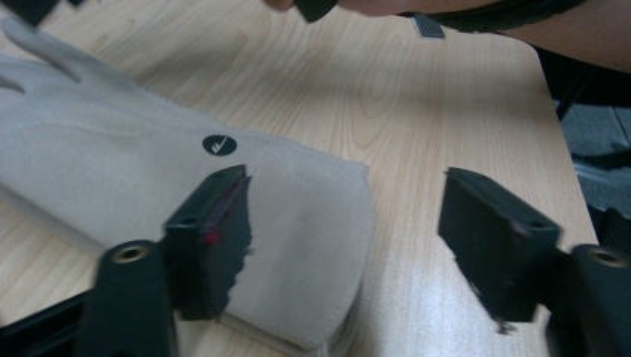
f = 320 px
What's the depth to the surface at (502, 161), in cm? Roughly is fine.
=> 19
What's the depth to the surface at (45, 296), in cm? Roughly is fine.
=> 13
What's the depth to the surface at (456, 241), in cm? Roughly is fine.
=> 9
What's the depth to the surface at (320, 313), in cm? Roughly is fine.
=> 12
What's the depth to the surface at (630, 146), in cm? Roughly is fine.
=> 112
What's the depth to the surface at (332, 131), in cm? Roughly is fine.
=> 20
